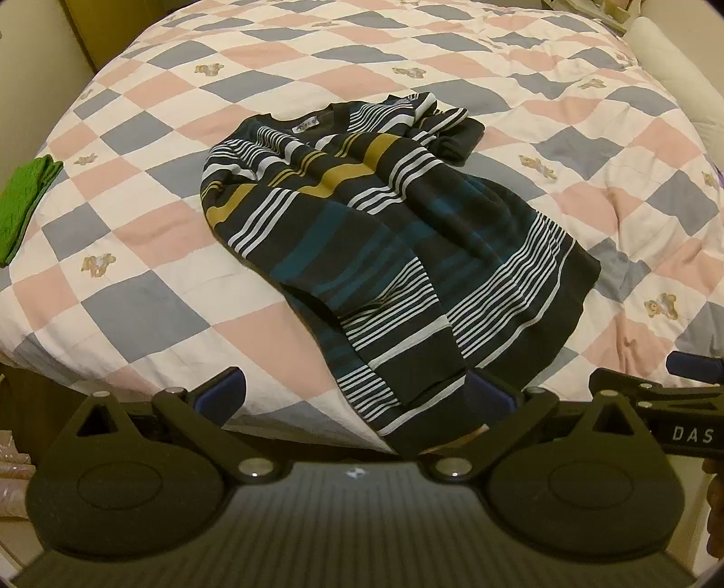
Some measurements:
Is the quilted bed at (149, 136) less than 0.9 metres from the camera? Yes
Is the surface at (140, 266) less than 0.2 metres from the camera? No
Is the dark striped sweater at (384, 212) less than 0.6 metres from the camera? Yes
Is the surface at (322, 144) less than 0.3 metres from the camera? No
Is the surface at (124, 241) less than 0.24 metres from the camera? No
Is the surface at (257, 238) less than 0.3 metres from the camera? No
